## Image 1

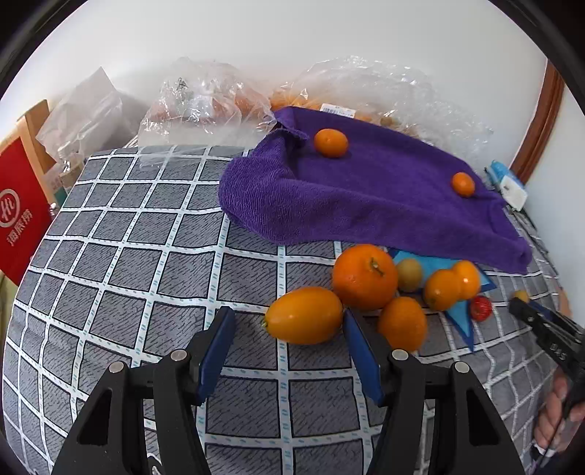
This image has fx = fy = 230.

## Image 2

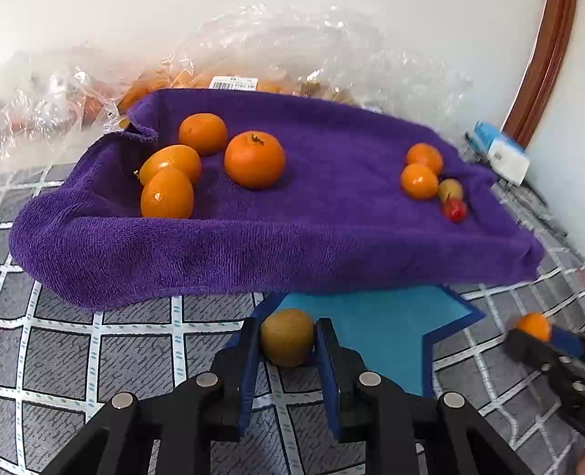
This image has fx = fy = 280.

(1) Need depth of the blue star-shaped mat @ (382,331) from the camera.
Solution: 140mm.
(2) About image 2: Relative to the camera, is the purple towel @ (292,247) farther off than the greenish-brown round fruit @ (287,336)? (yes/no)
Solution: Yes.
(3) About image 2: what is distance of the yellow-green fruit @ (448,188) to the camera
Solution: 229mm.
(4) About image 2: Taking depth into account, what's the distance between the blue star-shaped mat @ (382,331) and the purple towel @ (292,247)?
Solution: 68mm.
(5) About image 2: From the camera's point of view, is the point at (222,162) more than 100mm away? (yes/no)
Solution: Yes.
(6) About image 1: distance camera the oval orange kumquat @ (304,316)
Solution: 105mm.
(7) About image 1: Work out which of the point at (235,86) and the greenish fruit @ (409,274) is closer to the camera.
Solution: The greenish fruit @ (409,274).
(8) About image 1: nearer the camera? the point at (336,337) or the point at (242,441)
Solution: The point at (242,441).
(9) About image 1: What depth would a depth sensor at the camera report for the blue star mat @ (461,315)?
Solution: 143mm.
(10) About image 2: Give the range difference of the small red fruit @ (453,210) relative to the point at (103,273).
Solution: 108mm.
